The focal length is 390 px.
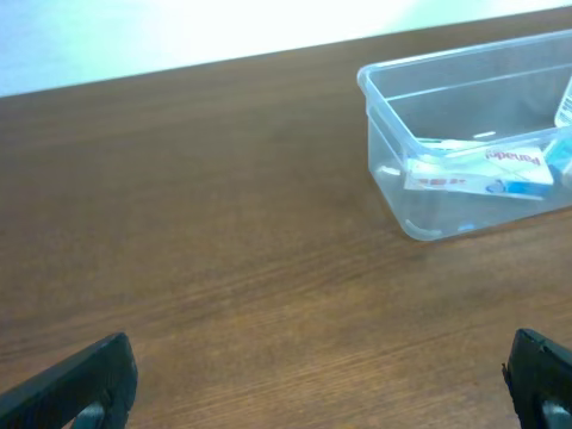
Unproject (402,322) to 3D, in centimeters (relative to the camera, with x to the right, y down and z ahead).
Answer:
(8.3, 7.7, 26.8)

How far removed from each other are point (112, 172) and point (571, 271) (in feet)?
1.433

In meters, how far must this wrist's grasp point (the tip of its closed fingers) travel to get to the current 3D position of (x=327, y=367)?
0.173

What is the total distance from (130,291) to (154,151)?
18.3cm

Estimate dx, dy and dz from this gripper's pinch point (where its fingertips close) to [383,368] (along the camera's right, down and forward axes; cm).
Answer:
(5.5, 6.7, 15.3)

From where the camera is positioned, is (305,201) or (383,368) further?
(305,201)

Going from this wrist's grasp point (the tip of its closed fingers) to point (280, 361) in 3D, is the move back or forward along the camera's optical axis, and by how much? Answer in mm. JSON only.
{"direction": "forward", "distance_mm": 165}

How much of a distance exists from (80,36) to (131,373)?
56.2cm

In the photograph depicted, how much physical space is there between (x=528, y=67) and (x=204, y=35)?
420mm

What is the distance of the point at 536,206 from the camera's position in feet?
1.004

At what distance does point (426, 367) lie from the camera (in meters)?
0.244

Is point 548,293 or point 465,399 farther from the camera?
point 548,293

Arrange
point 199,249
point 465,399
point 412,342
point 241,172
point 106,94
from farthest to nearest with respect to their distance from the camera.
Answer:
point 106,94
point 241,172
point 199,249
point 412,342
point 465,399

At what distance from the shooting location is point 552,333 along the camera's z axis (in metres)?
0.247

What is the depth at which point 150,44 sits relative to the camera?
556mm

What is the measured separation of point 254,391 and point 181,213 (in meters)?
0.182

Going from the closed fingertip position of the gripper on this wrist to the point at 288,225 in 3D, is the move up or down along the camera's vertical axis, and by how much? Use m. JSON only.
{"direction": "up", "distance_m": 0.024}

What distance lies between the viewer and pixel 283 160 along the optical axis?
0.407 meters

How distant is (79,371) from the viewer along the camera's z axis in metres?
0.079

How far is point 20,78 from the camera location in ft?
1.831

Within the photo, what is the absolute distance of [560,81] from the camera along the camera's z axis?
36.7cm

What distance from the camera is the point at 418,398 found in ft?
0.760

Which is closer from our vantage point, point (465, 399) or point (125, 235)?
point (465, 399)

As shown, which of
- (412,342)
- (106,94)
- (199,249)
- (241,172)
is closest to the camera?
(412,342)

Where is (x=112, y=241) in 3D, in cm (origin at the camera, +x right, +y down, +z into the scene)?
(-15.1, 2.4, 35.6)

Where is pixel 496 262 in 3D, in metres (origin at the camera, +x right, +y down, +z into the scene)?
(0.167, 0.038, 0.290)

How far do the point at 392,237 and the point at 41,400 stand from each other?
283mm
